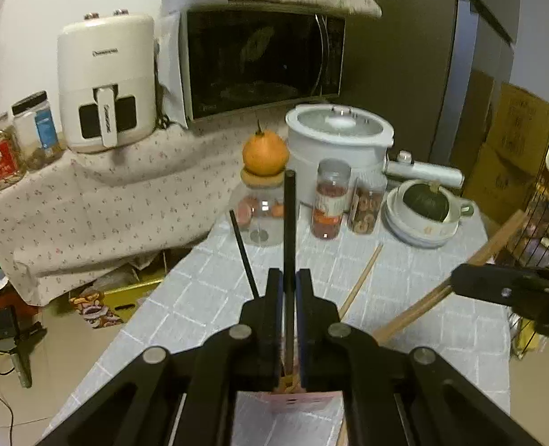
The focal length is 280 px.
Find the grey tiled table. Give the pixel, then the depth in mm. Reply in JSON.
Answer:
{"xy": [435, 321], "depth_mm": 376}

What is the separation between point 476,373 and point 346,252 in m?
0.326

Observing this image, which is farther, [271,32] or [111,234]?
[111,234]

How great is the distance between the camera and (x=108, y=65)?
0.404 metres

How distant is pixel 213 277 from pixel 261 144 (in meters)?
0.234

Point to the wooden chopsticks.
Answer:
[494,247]

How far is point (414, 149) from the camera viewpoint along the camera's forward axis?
2.549 feet

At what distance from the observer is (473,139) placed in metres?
0.798

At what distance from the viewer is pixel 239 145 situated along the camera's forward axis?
687mm

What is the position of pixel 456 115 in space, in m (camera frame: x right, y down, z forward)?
(0.512, -0.298, 0.609)

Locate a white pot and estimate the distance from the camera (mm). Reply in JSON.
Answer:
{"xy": [339, 137], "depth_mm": 480}

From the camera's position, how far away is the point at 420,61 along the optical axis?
0.623 m

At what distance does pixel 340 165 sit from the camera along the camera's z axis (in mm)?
460

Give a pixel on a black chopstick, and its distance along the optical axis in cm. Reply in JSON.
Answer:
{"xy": [289, 231], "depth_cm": 12.4}

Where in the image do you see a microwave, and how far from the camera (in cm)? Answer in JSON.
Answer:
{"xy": [256, 56], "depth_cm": 52.4}

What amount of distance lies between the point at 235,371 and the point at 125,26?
599 millimetres

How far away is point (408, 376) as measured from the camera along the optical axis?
0.194ft

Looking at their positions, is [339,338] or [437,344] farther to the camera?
[437,344]

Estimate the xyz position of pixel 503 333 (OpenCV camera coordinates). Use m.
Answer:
(0.398, 0.204, 0.332)

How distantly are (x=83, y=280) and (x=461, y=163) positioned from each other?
4.007 ft

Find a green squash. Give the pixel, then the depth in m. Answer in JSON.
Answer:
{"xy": [426, 204], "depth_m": 0.468}

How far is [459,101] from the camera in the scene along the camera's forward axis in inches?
22.95

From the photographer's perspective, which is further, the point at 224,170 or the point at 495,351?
the point at 224,170
